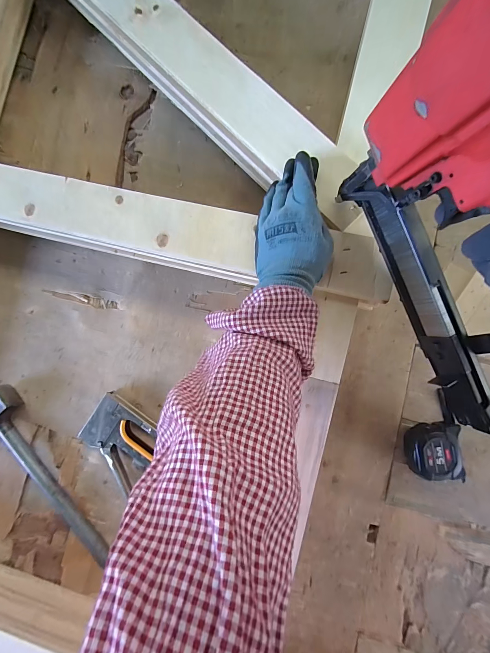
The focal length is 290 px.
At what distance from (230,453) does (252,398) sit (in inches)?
1.74

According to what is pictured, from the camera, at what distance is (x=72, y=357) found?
46.4 centimetres

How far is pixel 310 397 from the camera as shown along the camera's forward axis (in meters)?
0.350

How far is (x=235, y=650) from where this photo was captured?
11.3cm

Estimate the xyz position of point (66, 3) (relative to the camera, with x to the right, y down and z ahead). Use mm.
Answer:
(-305, -553, 495)

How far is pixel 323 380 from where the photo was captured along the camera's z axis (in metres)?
0.347

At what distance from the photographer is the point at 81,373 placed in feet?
1.512

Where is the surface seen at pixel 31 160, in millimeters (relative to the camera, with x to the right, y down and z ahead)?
(-361, -282, 491)

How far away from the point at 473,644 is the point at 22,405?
728mm

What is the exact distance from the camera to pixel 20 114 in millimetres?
505

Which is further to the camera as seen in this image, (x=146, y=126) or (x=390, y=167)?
(x=146, y=126)

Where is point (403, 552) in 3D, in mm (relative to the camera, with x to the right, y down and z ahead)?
(220, 314, 403)

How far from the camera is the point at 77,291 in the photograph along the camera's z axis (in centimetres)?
47.2

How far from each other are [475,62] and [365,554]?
1.711ft

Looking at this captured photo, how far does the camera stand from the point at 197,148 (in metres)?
0.465

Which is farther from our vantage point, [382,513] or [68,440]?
[68,440]

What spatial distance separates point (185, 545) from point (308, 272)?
0.253 m

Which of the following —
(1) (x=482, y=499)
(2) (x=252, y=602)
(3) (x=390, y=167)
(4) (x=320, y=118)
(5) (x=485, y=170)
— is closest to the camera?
(2) (x=252, y=602)

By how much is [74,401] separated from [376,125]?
1.698ft

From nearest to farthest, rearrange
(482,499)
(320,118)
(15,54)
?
(482,499) < (320,118) < (15,54)

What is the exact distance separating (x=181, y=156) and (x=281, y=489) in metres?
0.490

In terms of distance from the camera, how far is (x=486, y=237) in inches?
7.20

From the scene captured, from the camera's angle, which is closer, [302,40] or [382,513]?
[382,513]
